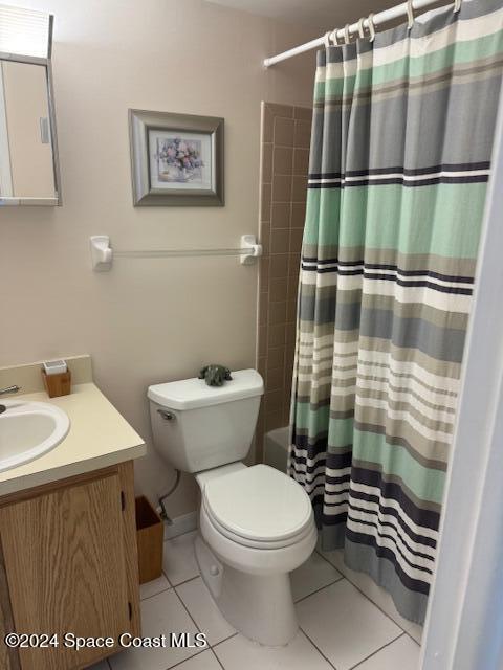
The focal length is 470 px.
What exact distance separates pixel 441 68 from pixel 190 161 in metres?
0.92

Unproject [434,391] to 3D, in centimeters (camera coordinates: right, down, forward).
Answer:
(53, 16, 135)

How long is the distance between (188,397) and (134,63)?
1194 mm

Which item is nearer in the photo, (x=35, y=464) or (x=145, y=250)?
(x=35, y=464)

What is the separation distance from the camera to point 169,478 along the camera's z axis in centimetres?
205

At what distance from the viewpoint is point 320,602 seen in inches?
70.8

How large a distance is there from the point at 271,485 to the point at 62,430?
770mm

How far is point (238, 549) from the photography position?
1.49m

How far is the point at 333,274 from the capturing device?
171 centimetres

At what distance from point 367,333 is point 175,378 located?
839 mm

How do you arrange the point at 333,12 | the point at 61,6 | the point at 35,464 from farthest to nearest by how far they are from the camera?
1. the point at 333,12
2. the point at 61,6
3. the point at 35,464

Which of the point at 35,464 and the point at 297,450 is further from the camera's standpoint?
the point at 297,450

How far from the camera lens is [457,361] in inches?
51.0

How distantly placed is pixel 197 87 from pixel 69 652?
1920 millimetres

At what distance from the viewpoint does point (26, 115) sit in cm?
142

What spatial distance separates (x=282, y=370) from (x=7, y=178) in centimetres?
139

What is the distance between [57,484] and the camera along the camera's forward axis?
124cm

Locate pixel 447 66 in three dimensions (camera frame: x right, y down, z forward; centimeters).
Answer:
(51, -70, 122)

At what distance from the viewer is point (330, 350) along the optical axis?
1.79m

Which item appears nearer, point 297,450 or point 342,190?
point 342,190

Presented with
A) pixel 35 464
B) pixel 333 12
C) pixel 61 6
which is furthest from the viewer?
pixel 333 12

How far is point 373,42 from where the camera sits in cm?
141

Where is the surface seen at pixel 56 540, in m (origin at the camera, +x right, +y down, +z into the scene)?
(-0.53, 0.56, 1.26)
